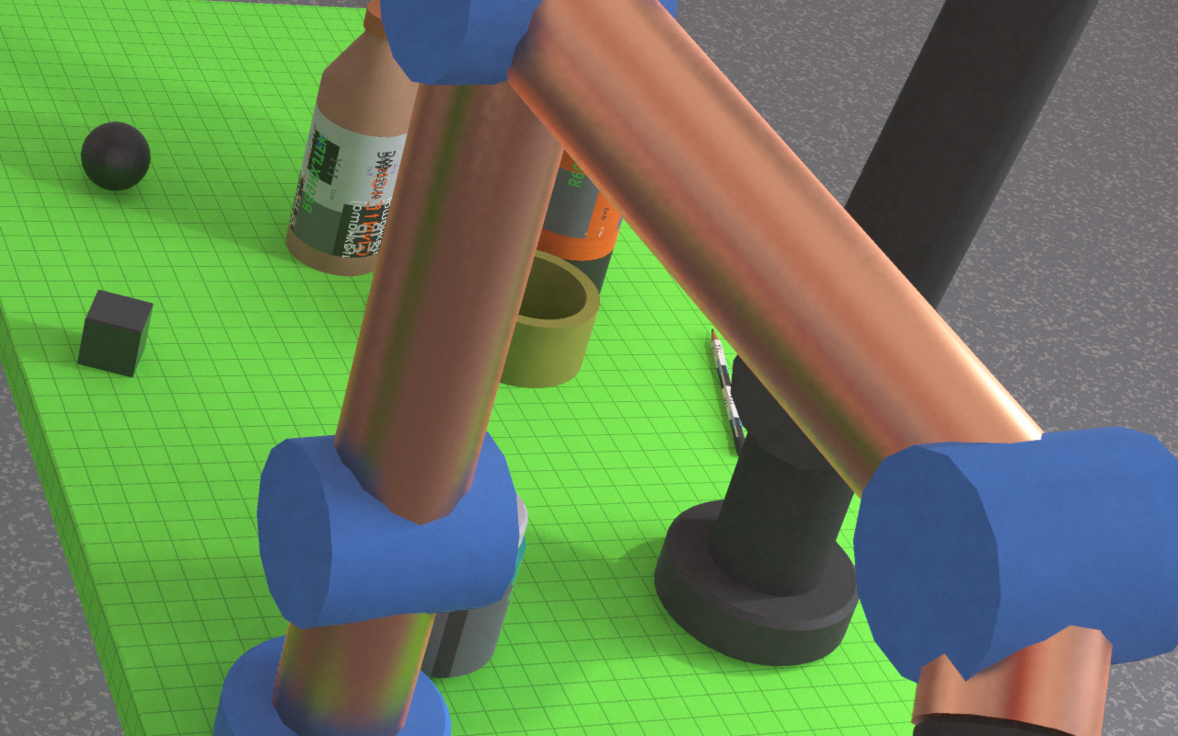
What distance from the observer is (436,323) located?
1.201 metres

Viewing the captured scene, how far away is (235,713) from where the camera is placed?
4.410ft

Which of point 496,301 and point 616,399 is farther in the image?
point 616,399

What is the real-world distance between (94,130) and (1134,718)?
4.352ft

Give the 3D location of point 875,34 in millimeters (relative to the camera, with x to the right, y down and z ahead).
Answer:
(412, -479, 3816)

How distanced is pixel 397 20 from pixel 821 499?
47.1 centimetres

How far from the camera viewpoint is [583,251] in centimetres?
178.1

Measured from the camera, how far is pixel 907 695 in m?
1.551

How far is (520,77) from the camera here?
1.114 metres

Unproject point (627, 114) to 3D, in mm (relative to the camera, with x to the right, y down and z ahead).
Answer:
(15, -103, 1076)

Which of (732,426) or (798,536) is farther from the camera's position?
(732,426)

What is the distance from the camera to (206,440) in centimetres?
158.4

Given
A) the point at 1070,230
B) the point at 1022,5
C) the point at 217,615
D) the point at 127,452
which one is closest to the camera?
the point at 1022,5

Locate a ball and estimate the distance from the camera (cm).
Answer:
(115,155), 175.5 cm

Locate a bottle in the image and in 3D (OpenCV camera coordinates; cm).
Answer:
[352,156], at (-15.3, -13.7, 171.9)

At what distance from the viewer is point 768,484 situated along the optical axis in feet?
4.930

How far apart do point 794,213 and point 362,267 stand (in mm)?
761

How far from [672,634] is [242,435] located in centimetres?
28.6

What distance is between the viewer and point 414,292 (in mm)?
1196
